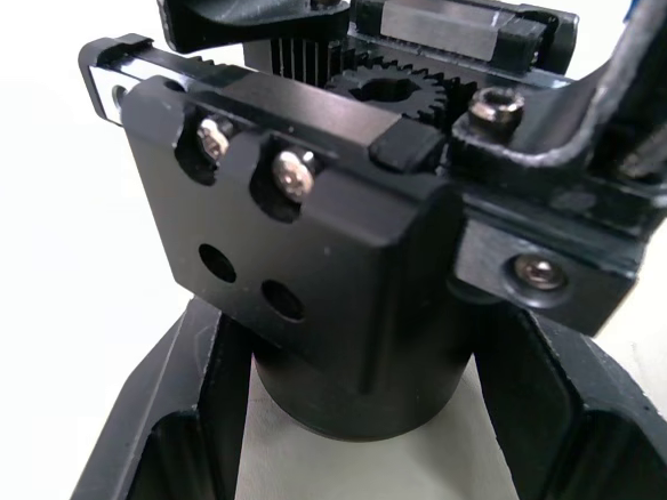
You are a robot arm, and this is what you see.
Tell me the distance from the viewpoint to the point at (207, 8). 5.9 centimetres
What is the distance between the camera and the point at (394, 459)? 8.4 centimetres
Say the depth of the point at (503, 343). 7.1 centimetres
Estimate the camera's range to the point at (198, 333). 6.5 centimetres
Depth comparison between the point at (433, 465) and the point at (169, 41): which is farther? the point at (433, 465)
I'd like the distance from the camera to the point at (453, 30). 6.2 centimetres
